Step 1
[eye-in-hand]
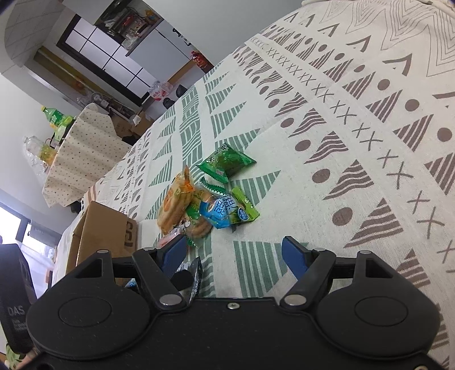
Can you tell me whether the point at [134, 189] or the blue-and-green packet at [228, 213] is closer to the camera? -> the blue-and-green packet at [228, 213]
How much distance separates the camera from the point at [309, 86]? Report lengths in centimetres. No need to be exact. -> 24 centimeters
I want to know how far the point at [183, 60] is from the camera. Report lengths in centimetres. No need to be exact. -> 224 centimeters
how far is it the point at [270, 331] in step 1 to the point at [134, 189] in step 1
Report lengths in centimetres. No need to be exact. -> 48 centimeters
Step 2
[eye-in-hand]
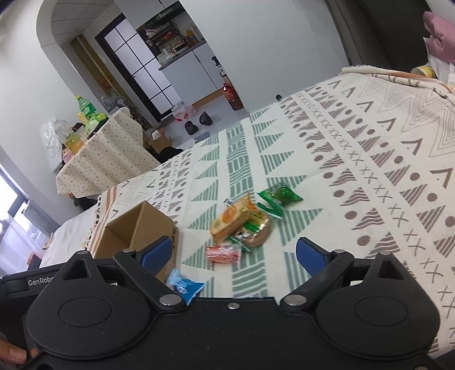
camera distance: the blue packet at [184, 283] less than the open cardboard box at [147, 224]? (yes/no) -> yes
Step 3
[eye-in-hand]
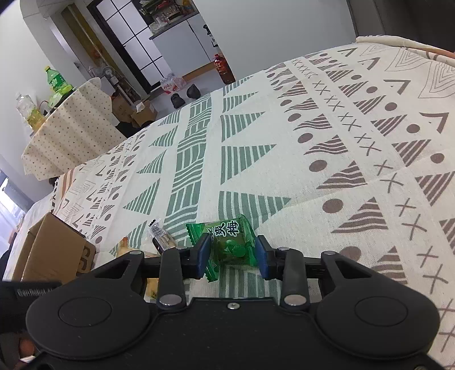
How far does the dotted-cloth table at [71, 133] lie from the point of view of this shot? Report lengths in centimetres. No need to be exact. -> 66 centimeters
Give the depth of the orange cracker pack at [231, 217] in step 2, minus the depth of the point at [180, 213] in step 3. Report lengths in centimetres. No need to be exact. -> 8 centimeters
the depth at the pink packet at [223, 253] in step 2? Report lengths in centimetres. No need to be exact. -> 30 centimeters
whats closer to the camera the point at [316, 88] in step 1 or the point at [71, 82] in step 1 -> the point at [316, 88] in step 1
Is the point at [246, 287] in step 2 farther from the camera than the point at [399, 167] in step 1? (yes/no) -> yes
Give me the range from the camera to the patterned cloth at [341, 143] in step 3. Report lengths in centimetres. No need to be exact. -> 20 centimeters
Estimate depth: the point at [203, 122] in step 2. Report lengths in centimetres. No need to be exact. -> 201 centimeters
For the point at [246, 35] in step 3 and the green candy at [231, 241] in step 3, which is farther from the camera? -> the point at [246, 35] in step 3
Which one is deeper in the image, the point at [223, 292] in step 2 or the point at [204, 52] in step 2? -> the point at [204, 52] in step 2
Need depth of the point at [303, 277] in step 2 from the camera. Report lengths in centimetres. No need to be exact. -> 23 centimeters
